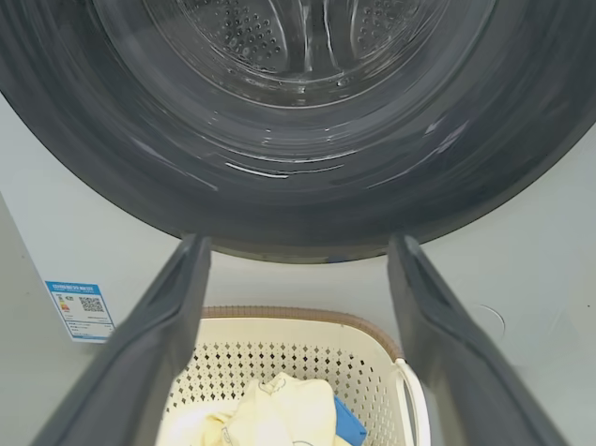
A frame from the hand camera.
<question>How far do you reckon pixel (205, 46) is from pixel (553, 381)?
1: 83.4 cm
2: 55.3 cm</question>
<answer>2</answer>
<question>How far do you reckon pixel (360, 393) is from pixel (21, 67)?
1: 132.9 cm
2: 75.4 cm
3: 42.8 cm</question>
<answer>3</answer>
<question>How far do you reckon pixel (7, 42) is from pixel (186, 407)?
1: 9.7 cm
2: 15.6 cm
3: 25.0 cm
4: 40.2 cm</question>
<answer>4</answer>
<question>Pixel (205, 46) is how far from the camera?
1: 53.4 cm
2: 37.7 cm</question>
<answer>2</answer>
